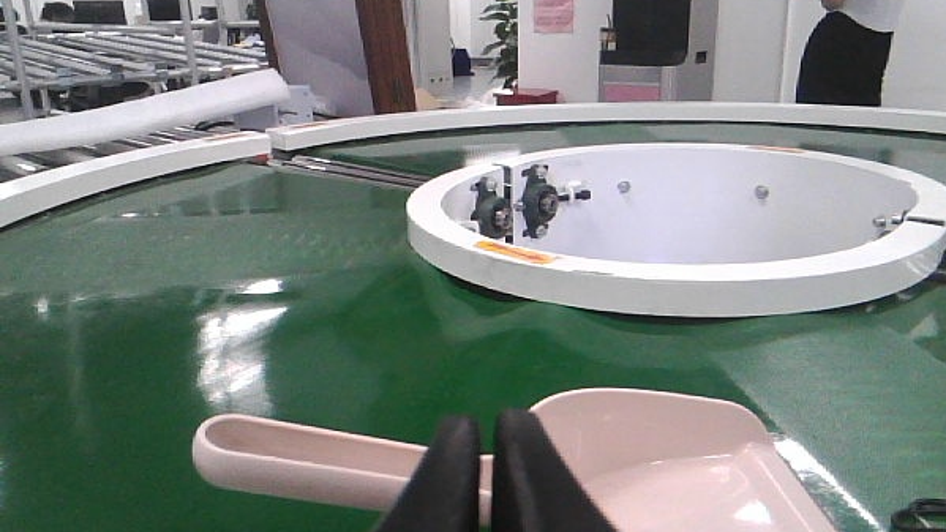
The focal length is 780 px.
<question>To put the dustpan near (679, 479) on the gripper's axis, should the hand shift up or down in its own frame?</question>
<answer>down</answer>
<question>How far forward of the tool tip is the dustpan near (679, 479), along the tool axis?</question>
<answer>9.6 inches</answer>
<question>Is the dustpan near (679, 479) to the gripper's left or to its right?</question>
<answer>right</answer>
